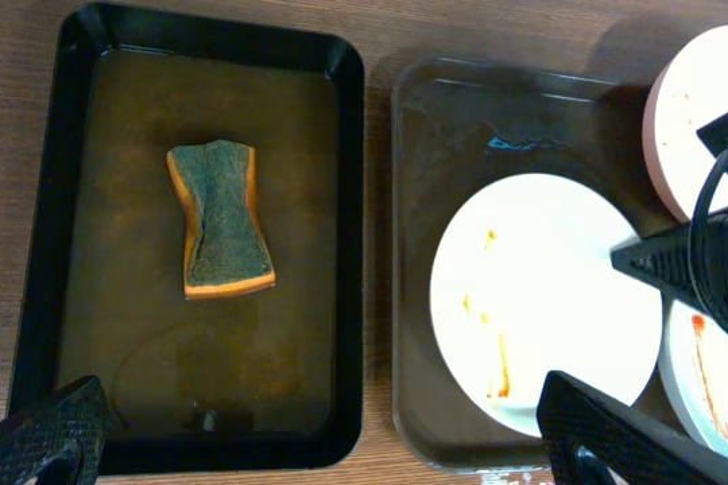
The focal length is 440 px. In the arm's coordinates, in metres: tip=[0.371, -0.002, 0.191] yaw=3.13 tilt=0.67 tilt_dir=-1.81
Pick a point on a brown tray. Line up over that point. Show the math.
Brown tray: pixel (413, 202)
Spot straight below the gripper: (268, 352)
Offset right in the picture ≈ 0.103 m
Offset up in the picture ≈ 0.109 m
Picture right, in the arm's axes = (cos(yaw), sin(yaw)) = (cos(3.13), sin(3.13)) = (-1.000, 0.012)
Picture up, in the arm's axes = (-sin(yaw), cos(yaw)) = (-0.012, -1.000)
Move = offset right × picture right + offset up × picture up = 0.103 × (-1.000, 0.012) + 0.109 × (-0.012, -1.000) = (-0.104, -0.108) m
Goal = tip + move = (0.371, -0.002) + (-0.104, -0.108) = (0.267, -0.110) m
Length of the move = √((-0.104)² + (-0.108)²) = 0.150 m
Already lined up (within 0.02 m)? 0.150 ≥ 0.02, so no
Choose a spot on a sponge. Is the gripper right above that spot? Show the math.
Sponge: pixel (221, 220)
Spot straight below the gripper: (268, 352)
Offset right in the picture ≈ -0.033 m
Offset up in the picture ≈ 0.081 m
Picture right, in the arm's axes = (cos(yaw), sin(yaw)) = (cos(3.13), sin(3.13)) = (-1.000, 0.012)
Picture up, in the arm's axes = (-sin(yaw), cos(yaw)) = (-0.012, -1.000)
Move = offset right × picture right + offset up × picture up = -0.033 × (-1.000, 0.012) + 0.081 × (-0.012, -1.000) = (0.032, -0.081) m
Goal = tip + move = (0.371, -0.002) + (0.032, -0.081) = (0.403, -0.083) m
Length of the move = √(0.032² + (-0.081)²) = 0.087 m
Lined up (within 0.02 m)? 0.087 ≥ 0.02, so no
